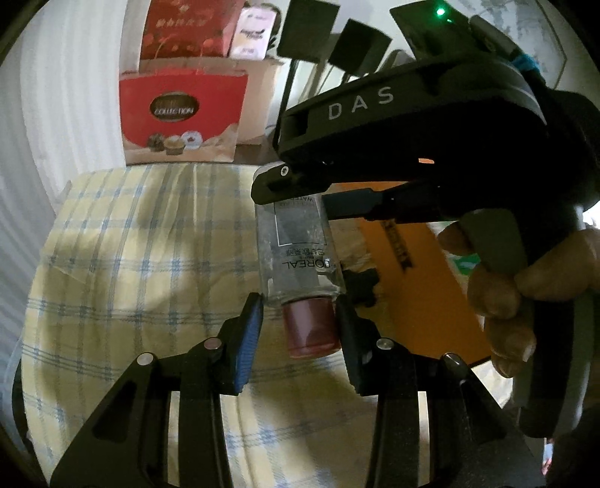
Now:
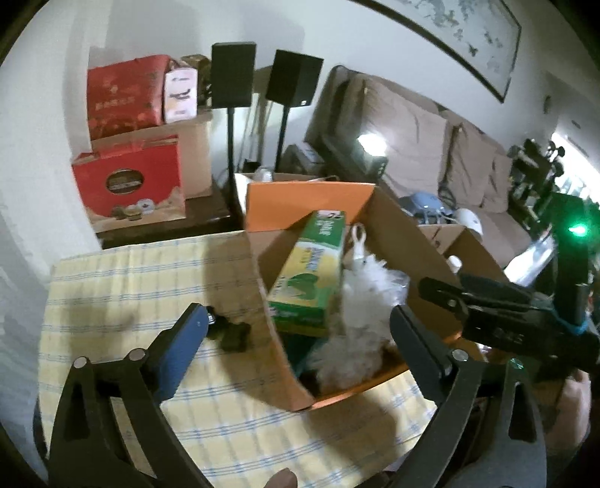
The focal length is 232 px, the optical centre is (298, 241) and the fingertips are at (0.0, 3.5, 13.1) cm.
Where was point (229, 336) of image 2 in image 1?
[351, 286]
